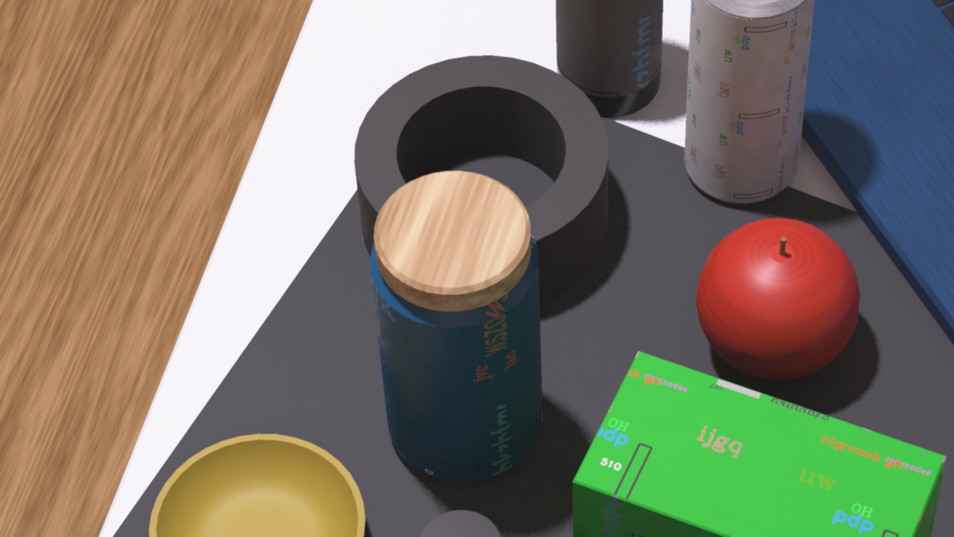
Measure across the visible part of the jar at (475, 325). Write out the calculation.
Physical size ≈ 6.6 cm
Endpoints: (377, 328), (540, 324)
Size in pixels = √((540 - 377)² + (328 - 324)²) = 163 px
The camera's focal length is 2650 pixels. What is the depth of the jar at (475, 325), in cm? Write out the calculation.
Depth = focal length · physical size / size in pixels = 2650 · 6.6 / 163 = 107.3 cm
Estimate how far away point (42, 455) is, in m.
2.02
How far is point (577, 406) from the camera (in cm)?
116.0
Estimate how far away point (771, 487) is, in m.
1.03
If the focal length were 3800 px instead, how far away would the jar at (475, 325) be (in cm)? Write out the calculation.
Depth = focal length · physical size / size in pixels = 3800 · 6.6 / 163 = 153.9 cm
